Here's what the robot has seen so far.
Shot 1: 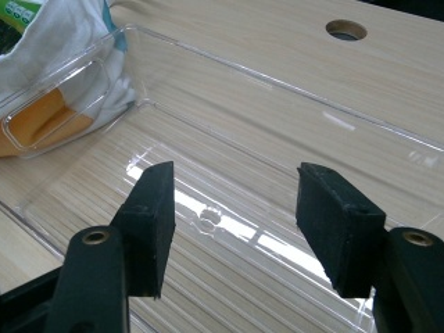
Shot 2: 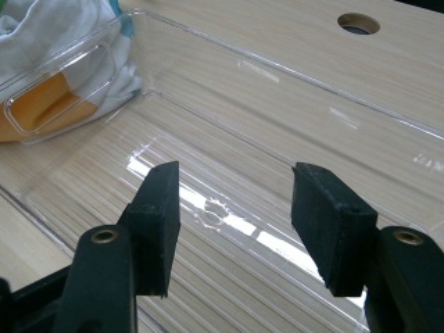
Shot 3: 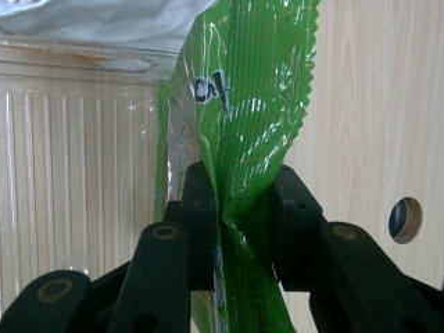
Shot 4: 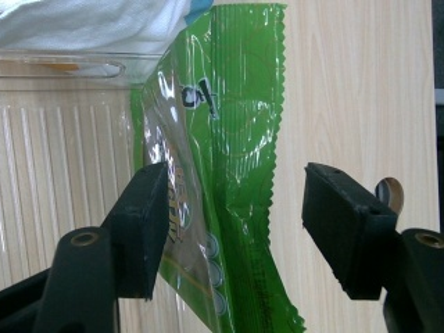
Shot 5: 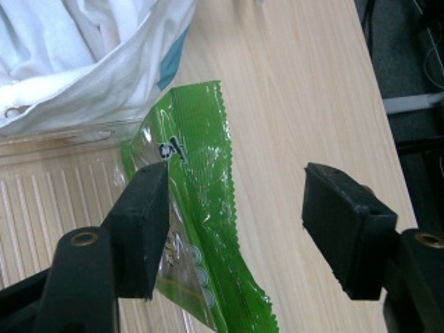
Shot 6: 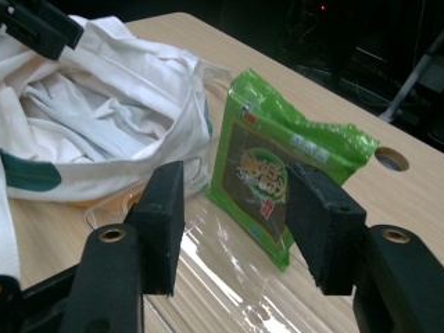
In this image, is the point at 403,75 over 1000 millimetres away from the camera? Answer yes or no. Yes.
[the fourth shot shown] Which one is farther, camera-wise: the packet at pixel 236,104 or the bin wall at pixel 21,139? bin wall
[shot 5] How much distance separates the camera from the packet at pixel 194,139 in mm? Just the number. 128
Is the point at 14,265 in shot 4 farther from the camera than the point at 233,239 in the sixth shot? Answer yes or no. No.
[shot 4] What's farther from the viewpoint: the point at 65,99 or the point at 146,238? point at 65,99
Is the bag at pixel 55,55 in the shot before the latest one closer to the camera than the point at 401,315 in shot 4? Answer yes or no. No.
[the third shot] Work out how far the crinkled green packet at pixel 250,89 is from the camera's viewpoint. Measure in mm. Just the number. 80
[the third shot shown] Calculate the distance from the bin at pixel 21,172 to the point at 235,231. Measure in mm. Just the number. 160
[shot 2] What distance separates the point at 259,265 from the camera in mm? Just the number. 192
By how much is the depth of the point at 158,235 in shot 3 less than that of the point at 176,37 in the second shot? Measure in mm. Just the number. 265
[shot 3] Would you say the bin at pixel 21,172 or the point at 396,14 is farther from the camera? point at 396,14
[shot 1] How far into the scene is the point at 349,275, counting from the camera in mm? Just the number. 78
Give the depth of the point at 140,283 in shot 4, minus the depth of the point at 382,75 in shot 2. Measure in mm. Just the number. -235
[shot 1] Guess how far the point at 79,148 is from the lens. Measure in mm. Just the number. 254
